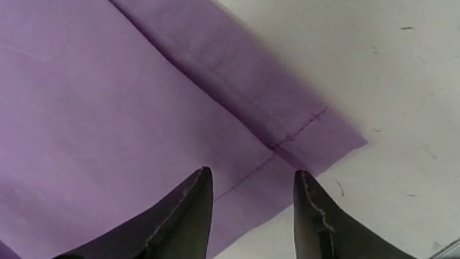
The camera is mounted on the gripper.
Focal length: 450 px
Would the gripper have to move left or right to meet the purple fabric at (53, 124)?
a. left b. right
a. left

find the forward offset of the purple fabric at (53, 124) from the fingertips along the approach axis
26 mm

